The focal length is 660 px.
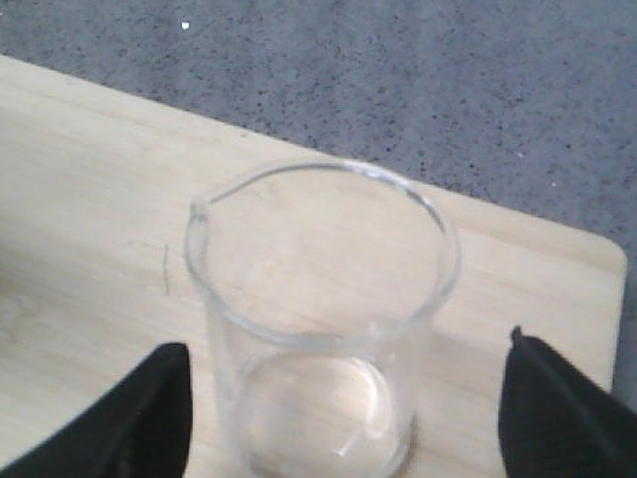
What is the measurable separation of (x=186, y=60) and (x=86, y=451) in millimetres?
266

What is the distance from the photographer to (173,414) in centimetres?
10.0

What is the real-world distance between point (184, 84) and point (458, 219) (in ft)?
0.503

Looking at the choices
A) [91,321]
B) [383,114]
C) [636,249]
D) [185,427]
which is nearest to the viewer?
[185,427]

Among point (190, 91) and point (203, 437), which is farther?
point (190, 91)

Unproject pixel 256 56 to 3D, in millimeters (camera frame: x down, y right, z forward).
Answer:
(-91, -31, 328)

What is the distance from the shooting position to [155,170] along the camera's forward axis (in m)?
0.228

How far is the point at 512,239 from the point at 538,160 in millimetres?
78

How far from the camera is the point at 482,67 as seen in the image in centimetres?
33.2

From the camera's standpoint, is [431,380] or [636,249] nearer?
[431,380]

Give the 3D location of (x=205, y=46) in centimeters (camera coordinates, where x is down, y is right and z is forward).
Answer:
(-9.6, -5.6, 33.2)

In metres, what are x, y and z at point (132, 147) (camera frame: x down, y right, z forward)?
(-0.032, -0.065, 0.237)

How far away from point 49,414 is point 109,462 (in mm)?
90

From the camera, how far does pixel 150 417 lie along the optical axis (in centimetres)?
9.2

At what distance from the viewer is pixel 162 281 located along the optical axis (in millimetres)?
191

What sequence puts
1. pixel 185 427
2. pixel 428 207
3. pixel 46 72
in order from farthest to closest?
pixel 46 72
pixel 428 207
pixel 185 427

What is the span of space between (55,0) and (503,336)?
0.998 ft

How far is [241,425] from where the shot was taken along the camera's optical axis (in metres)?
0.158

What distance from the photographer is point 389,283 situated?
193mm

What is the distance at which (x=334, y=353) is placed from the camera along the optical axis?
0.385ft

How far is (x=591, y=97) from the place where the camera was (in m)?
0.315

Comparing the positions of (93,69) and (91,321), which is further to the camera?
(93,69)

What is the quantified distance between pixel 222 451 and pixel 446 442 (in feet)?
0.169
